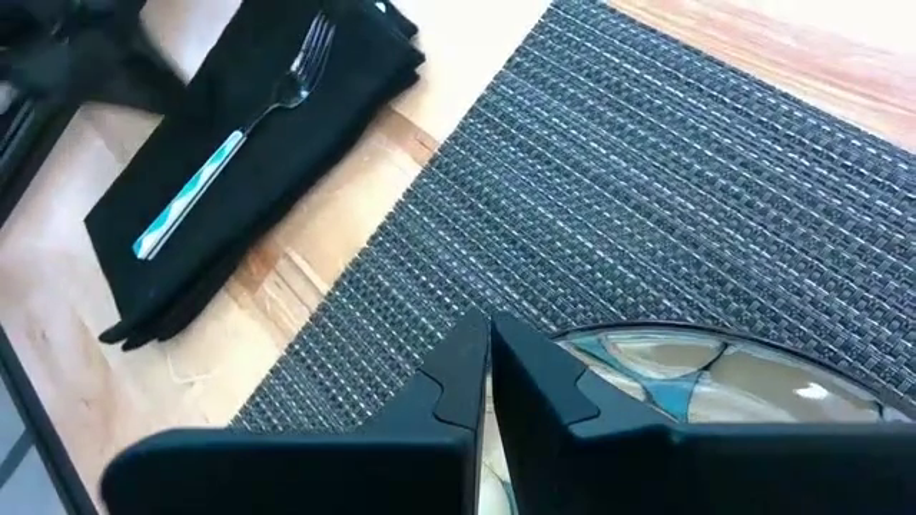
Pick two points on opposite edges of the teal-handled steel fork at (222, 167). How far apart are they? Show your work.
Actual span ≈ 17.8 cm
Opposite edges: (149, 259), (334, 28)
Span in the image = √((334 - 149)² + (259 - 28)²) = 296 px
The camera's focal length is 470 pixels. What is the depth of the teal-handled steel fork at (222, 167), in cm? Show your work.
Depth = focal length × actual span / span in the image = 470 × 17.8 / 296 = 28.3 cm
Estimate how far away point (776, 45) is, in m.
0.182
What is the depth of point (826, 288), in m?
0.163
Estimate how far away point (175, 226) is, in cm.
27.9
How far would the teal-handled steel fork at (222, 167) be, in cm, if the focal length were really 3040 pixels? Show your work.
Depth = focal length × actual span / span in the image = 3040 × 17.8 / 296 = 182.8 cm
